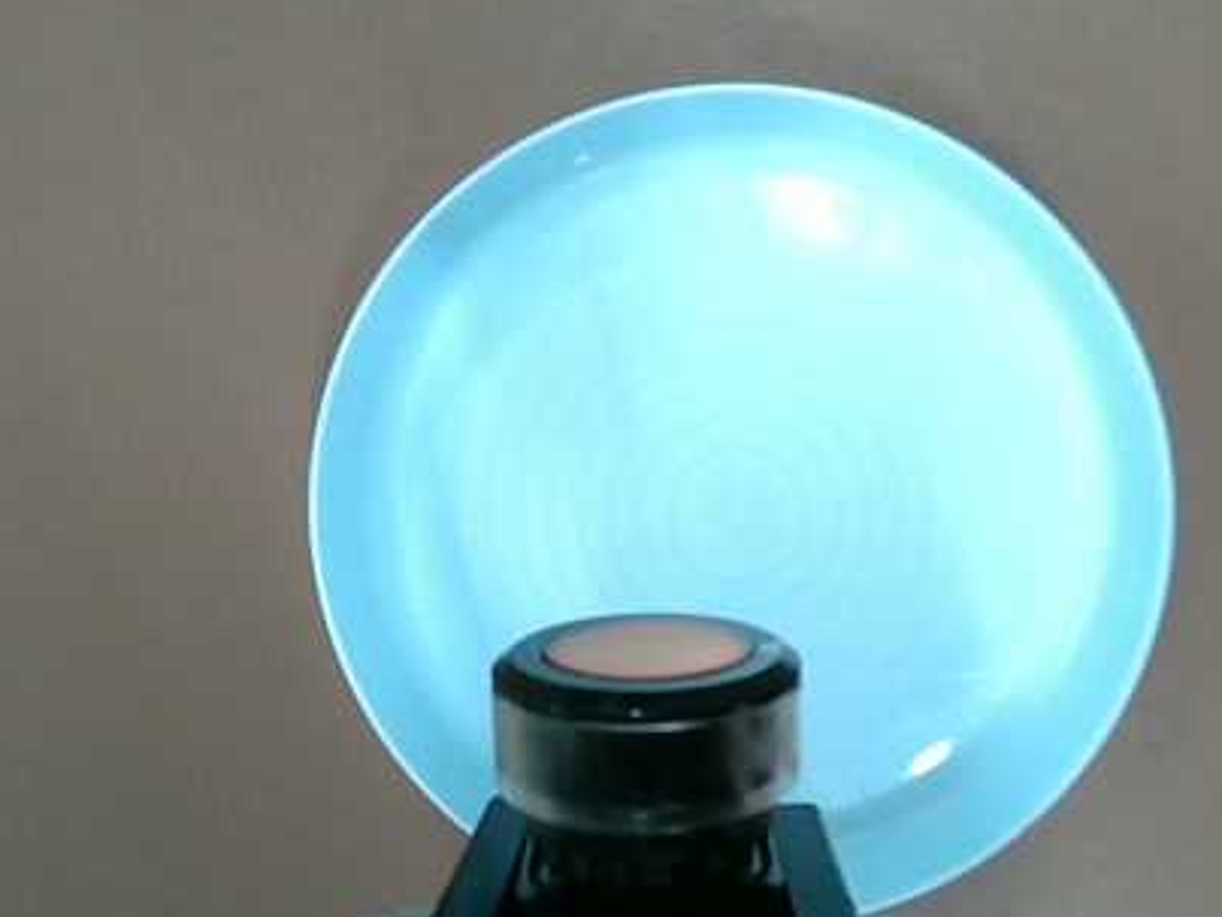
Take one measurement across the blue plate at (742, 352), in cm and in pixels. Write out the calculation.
True span: about 18.5 cm
Opposite edges: (326, 396), (1169, 564)
Span in pixels = sqrt((1169 - 326)^2 + (564 - 396)^2) = 860 px
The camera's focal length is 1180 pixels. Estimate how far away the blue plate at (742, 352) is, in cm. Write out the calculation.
Depth = focal length * true span / span in pixels = 1180 * 18.5 / 860 = 25.4 cm
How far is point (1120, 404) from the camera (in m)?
0.252
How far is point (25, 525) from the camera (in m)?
0.276
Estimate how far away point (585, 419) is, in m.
0.265
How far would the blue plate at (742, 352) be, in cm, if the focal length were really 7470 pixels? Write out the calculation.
Depth = focal length * true span / span in pixels = 7470 * 18.5 / 860 = 160.7 cm
